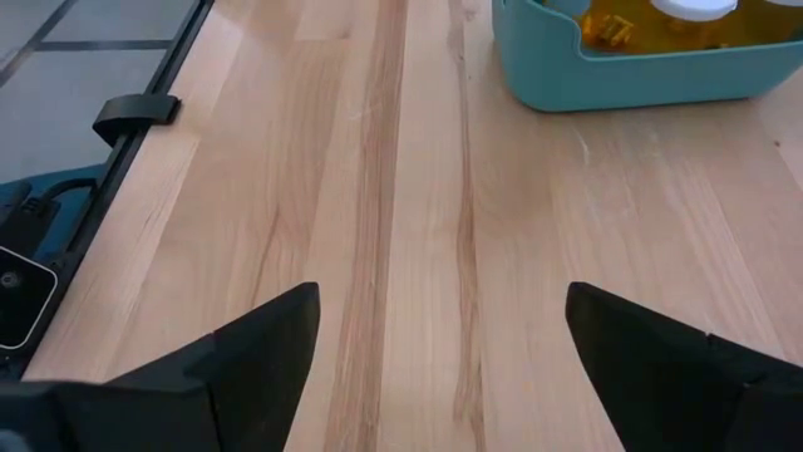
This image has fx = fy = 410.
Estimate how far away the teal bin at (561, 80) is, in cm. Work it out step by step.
Actual span ≈ 16.9 cm
Edge pixels: (499, 49), (768, 90)
Apparent span = √((768 - 499)² + (90 - 49)²) = 272 px
Depth = focal length × actual span / apparent span = 410 × 16.9 / 272 = 25.5 cm
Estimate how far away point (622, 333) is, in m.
0.083
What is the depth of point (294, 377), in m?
0.088
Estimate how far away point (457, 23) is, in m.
0.334
